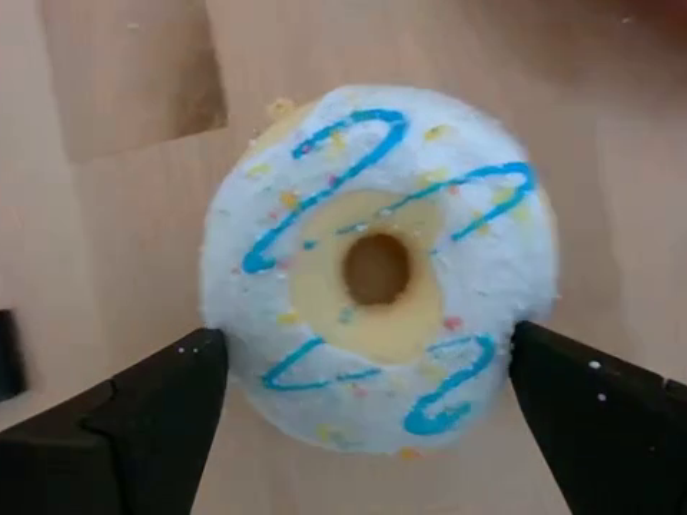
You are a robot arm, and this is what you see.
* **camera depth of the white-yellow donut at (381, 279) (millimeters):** 107
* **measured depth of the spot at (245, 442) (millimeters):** 123
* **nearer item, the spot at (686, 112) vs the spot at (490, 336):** spot at (490, 336)
